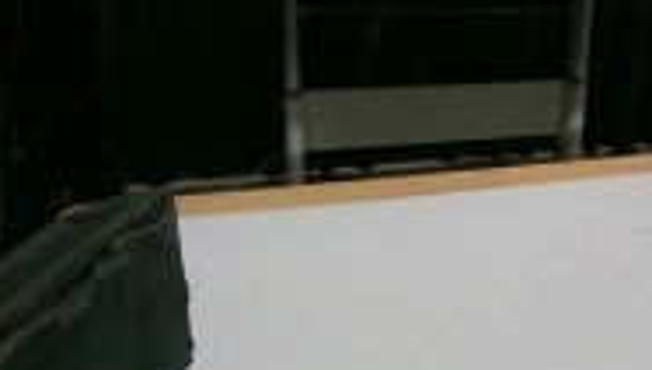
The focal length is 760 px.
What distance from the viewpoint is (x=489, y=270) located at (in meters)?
0.426

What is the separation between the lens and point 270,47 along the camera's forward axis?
85.95 inches

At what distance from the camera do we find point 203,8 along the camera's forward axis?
2.120 m

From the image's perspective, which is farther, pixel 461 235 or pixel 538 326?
pixel 461 235

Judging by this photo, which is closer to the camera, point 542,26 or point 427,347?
point 427,347

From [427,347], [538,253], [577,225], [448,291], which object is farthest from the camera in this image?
[577,225]

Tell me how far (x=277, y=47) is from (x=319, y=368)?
1.917 m

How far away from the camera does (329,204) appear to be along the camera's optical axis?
56.6 centimetres

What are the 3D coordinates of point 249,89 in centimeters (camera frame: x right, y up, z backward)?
(-20.4, 26.8, -221.6)

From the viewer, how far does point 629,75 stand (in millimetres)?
2494

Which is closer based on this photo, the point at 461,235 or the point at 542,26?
the point at 461,235

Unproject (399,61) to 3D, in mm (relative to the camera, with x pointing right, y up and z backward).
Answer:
(215, 356, -2194)

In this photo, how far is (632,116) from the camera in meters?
2.546

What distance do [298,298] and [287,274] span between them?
2.9 cm

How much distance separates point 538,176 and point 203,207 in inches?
10.58

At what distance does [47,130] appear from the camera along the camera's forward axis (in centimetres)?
194.1

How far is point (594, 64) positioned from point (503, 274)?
2.242 meters

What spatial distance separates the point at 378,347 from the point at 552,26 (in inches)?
82.31

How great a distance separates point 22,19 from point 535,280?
5.564ft

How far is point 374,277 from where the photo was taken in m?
0.422

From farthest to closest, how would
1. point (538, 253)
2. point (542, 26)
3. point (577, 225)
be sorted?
point (542, 26), point (577, 225), point (538, 253)

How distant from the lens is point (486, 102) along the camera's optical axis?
1.969 m

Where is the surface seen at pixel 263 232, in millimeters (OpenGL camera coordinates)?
(-37, -29, -485)
